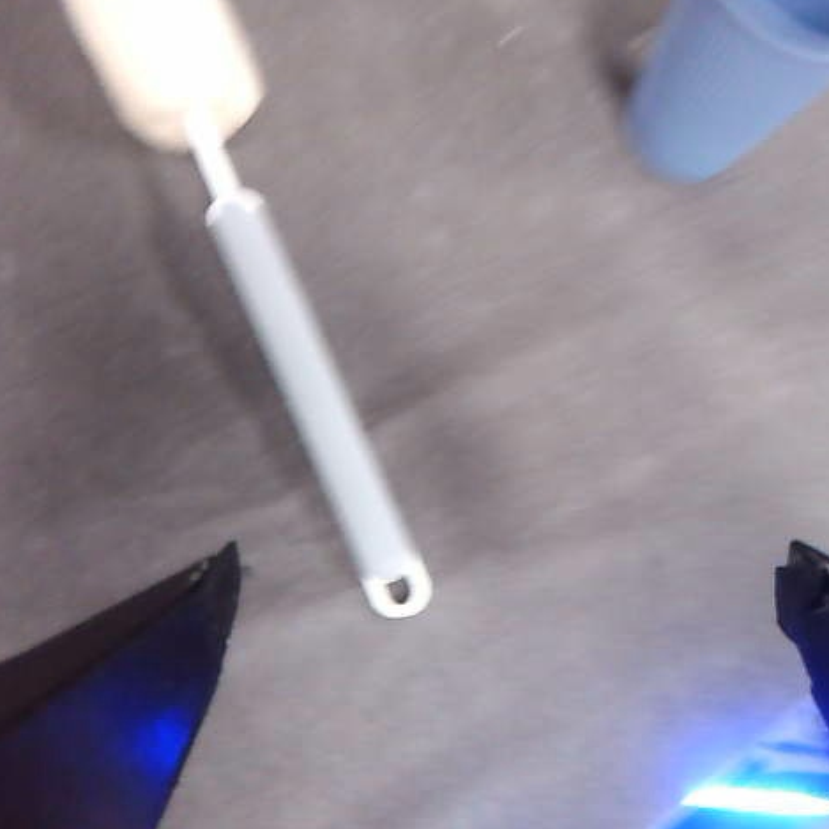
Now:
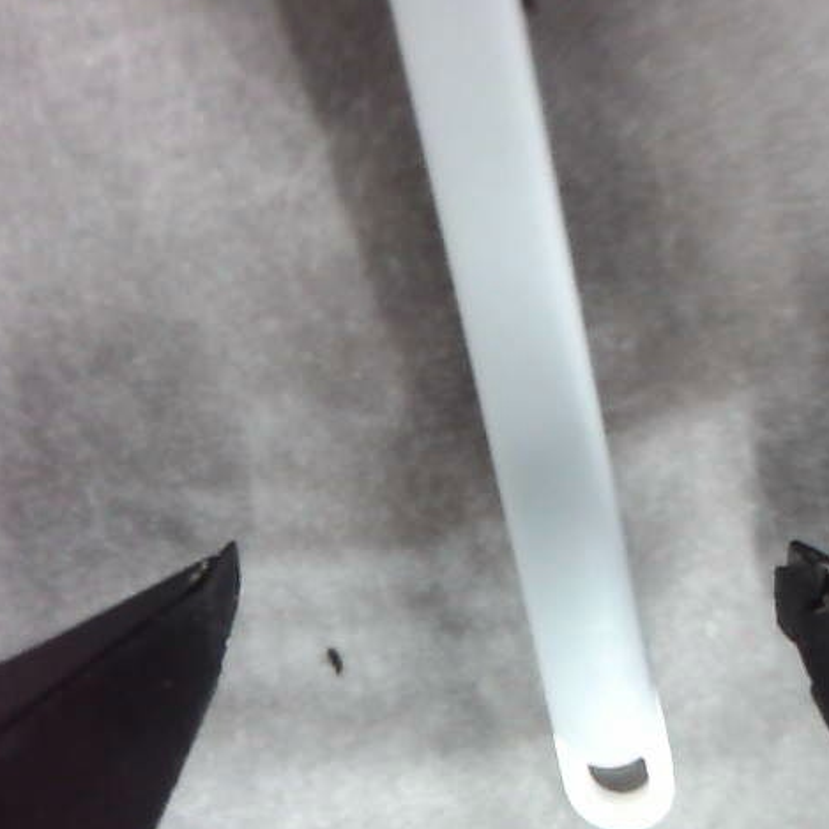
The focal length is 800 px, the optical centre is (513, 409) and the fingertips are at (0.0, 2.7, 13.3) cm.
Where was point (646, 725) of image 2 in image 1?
[404, 554]
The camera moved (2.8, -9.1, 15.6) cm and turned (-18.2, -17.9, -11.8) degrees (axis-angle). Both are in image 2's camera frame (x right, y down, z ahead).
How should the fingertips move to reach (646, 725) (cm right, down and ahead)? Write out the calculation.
In image 1: (404, 554)
Lens distortion: small
Without the rotation = (404, 554) rotated by (18.2, 17.9, 11.8) degrees = (655, 298)
Disparity in y = 298 - 725 = -427 px
Pixels from centre = 298 - 409 = -111 px
Depth = (focal length * move down - pixels from centre * move ahead) / disparity = (800 * (-9.1) - (-111) * 15.6) / (-427) = (-7280 - (-1731.6)) / (-427) = -5548.4 / (-427) = 13.0 cm
Right of the camera = (x - centre x) * depth / focal length = (646 - 513) * 13.0 / 800 = 2.2 cm
Down from the camera = (y - centre y) * depth / focal length = (725 - 409) * 13.0 / 800 = 5.1 cm
From the fingertips = (right, down, depth) - fingertips = (2.2, 5.1, 13.0) - (0.0, 2.7, 13.3) = (2.2, 2.4, -0.3) cm
Between the fingers? no
